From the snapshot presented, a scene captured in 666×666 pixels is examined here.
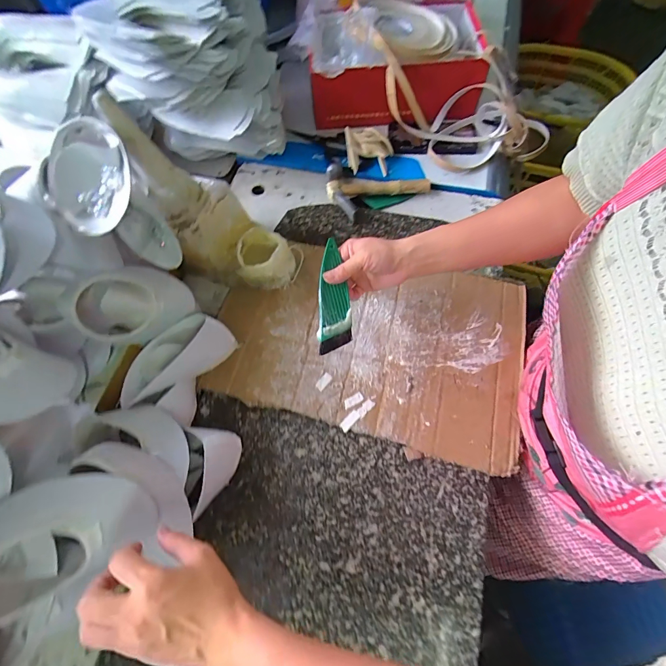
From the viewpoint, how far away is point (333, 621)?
1.282ft

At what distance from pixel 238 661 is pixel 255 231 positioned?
467mm

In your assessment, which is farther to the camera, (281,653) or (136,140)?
(136,140)

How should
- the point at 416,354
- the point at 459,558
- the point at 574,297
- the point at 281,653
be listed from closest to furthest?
the point at 281,653 < the point at 574,297 < the point at 459,558 < the point at 416,354

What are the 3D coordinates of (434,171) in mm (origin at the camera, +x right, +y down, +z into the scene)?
(184, -292, 658)

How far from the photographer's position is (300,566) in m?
0.413

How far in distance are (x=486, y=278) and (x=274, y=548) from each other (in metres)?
0.464

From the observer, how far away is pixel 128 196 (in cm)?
42.1

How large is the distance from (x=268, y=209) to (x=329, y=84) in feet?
0.797

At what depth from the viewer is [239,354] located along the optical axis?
0.505m

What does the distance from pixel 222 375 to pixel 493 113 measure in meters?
0.669

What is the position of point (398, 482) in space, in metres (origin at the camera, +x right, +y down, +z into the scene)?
(0.081, 0.182, 0.446)

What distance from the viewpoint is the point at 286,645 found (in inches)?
9.74

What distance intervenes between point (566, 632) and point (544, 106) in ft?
5.387

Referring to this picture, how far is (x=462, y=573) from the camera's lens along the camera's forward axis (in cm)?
40.4

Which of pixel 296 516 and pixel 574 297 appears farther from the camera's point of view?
pixel 296 516

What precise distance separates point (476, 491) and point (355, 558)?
16.1 cm

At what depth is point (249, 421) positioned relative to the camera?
48.6 centimetres

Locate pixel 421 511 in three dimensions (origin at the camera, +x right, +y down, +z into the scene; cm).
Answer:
(10.4, 21.1, 43.1)

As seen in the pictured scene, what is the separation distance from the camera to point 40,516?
325mm

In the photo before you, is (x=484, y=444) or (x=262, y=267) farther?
(x=262, y=267)

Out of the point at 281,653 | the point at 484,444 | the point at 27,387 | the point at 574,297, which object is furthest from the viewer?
the point at 484,444

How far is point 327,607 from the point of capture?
0.395 metres
